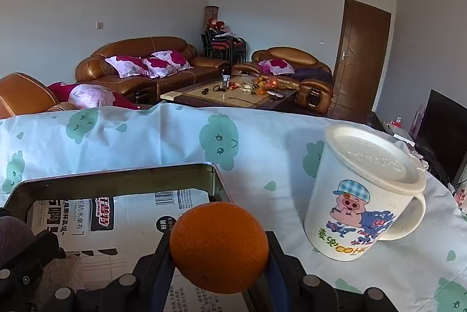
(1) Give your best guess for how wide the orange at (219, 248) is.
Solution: Around 4.4 centimeters
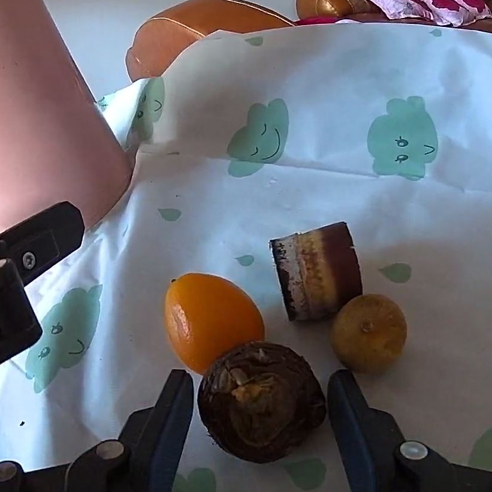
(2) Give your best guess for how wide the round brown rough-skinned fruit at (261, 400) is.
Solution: Around 3.6 centimeters
